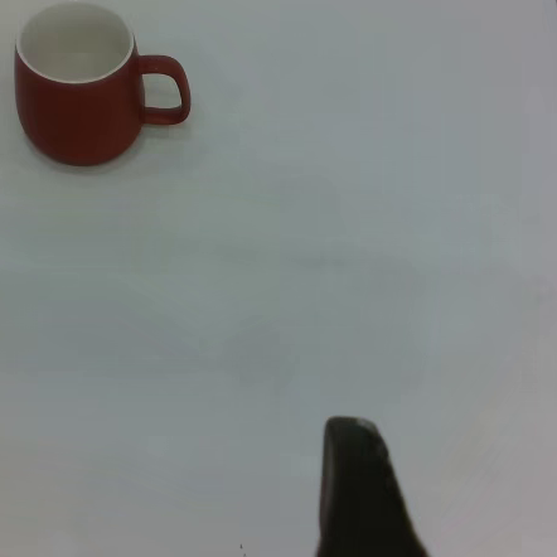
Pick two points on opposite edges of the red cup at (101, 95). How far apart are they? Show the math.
True size ≈ 10.2 cm
Endpoints: (53, 7), (128, 145)
Size in the image = √((128 − 53)² + (145 − 7)²) = 157 px
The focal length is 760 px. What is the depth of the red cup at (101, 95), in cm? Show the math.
Depth = focal length × true size ÷ size in the image = 760 × 10.2 ÷ 157 = 49.4 cm
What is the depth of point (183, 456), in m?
0.43
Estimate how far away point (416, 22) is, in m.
0.62
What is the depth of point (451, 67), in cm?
59.6
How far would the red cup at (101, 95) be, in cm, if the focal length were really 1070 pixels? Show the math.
Depth = focal length × true size ÷ size in the image = 1070 × 10.2 ÷ 157 = 69.5 cm
